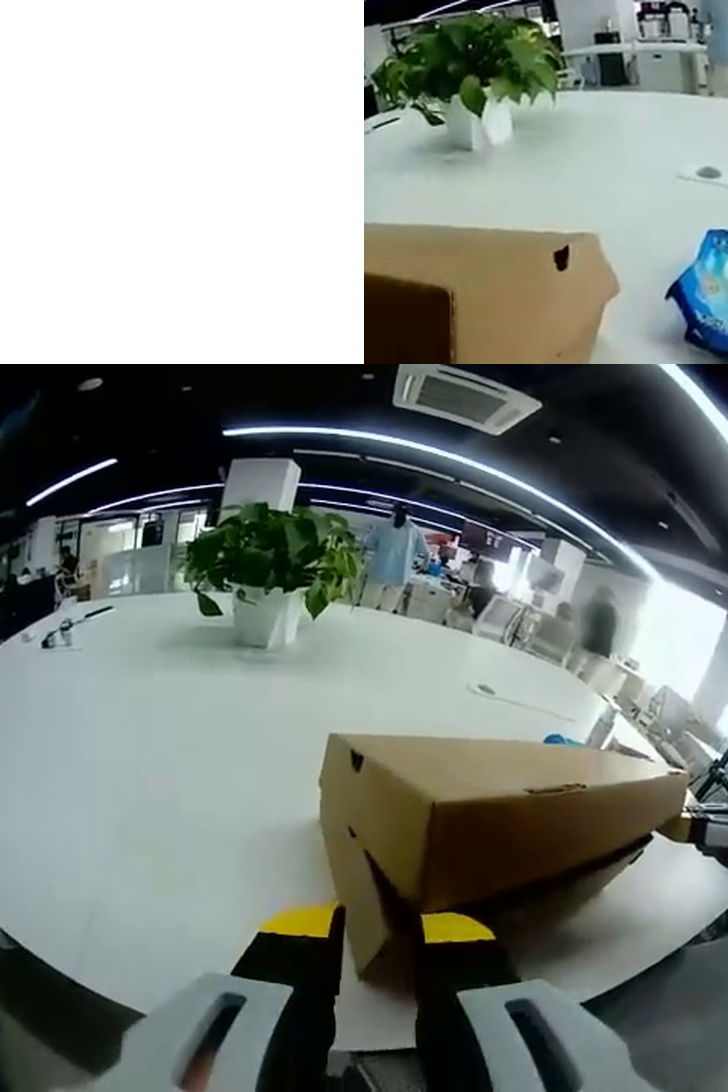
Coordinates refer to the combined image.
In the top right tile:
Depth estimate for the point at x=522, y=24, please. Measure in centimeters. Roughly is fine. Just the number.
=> 67
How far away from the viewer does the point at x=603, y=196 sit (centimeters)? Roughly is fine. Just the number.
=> 46
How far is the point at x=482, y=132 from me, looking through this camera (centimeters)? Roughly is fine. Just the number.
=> 72
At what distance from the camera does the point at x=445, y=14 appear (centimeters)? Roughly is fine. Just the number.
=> 575
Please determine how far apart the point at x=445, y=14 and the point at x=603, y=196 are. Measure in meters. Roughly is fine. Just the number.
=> 6.37
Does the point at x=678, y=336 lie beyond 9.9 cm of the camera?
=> yep
